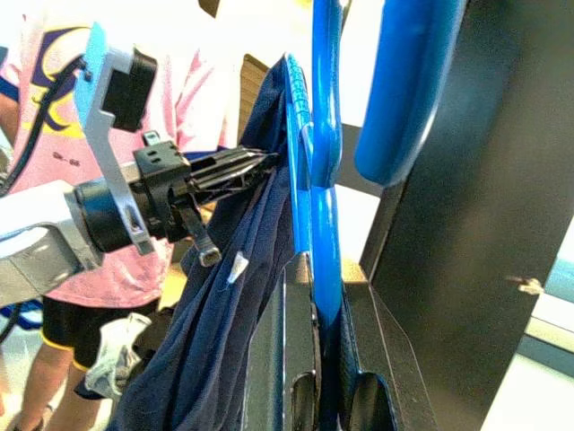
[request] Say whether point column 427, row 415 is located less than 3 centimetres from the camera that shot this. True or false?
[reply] false
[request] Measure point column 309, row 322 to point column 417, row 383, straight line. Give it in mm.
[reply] 22 millimetres
